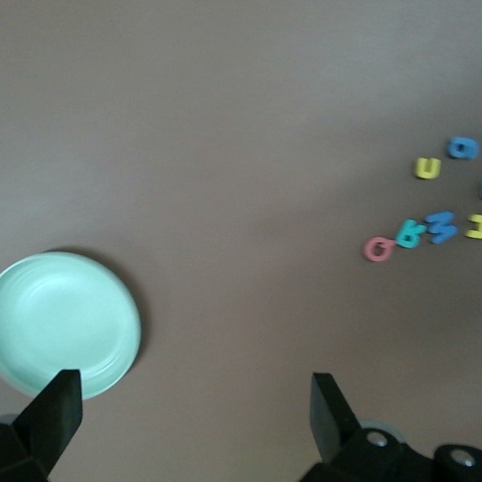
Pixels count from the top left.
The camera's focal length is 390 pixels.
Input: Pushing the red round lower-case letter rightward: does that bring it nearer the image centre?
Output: No.
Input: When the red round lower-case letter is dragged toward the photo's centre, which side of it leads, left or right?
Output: Left.
